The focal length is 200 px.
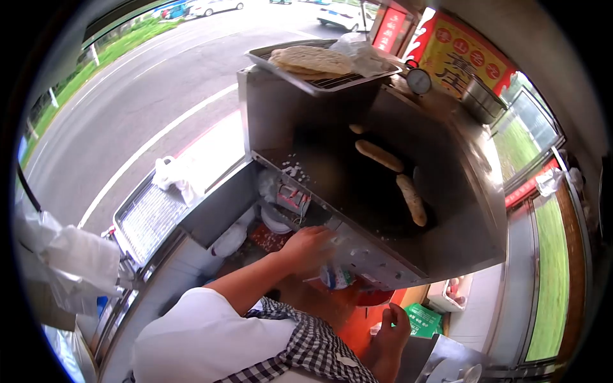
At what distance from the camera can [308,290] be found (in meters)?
1.245

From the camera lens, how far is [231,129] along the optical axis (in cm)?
109.3

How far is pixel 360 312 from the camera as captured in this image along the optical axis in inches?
55.24

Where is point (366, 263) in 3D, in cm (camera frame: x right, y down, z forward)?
(22.7, 26.5, 81.8)

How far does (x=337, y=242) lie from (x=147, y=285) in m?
0.928

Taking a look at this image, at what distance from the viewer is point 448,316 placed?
1.328 m

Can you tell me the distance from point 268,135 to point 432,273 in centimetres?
81.9

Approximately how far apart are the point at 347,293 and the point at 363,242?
71.5 cm

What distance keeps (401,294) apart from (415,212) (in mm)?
1343

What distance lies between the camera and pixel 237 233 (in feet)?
3.355

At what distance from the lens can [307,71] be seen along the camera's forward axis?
0.411 m

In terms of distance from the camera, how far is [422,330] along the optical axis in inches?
49.61

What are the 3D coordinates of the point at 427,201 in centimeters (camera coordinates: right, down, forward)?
(45.8, -0.7, 70.2)

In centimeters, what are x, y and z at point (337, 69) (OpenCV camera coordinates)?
(5.9, -33.6, 41.0)

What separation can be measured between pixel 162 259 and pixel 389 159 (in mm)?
1055

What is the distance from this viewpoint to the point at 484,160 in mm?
493

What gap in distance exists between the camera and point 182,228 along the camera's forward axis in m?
0.633
